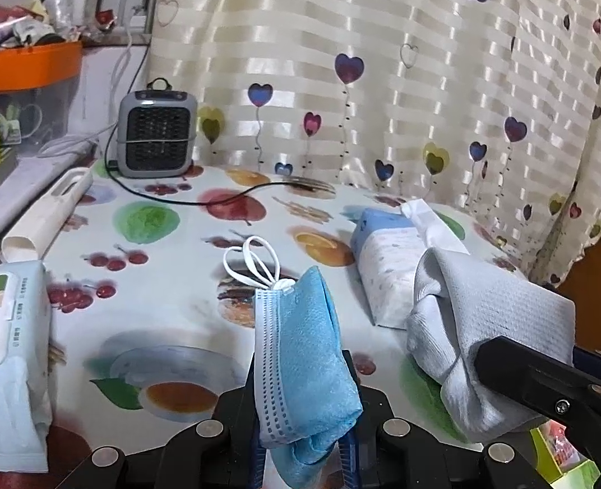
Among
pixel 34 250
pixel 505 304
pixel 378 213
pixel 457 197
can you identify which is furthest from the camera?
pixel 457 197

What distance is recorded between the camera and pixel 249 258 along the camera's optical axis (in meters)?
0.352

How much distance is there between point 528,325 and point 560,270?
1.106 metres

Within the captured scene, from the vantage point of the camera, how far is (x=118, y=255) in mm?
329

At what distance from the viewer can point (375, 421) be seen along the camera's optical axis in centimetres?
7.9

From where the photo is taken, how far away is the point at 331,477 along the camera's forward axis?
0.190m

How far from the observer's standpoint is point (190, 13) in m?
0.472

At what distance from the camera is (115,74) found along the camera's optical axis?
58.6 centimetres

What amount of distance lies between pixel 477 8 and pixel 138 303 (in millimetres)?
809

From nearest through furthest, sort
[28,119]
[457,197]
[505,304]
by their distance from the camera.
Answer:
1. [505,304]
2. [28,119]
3. [457,197]

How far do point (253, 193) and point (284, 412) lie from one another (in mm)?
464

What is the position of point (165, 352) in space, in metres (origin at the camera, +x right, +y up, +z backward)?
(-0.106, -0.084, -0.248)

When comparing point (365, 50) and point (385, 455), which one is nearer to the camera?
point (385, 455)

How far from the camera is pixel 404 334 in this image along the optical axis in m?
0.327

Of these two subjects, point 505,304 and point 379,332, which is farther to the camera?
point 379,332

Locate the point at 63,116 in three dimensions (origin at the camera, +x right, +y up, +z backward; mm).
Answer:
(-514, 292, -590)

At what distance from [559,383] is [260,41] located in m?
0.652

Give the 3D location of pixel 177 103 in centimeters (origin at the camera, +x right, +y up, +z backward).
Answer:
(-17.5, 20.5, -44.7)

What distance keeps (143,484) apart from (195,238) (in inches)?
13.55

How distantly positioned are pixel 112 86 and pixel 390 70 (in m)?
0.574

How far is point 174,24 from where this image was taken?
1.559ft

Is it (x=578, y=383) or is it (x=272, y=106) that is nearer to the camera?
(x=578, y=383)

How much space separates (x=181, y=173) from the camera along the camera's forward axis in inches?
20.99
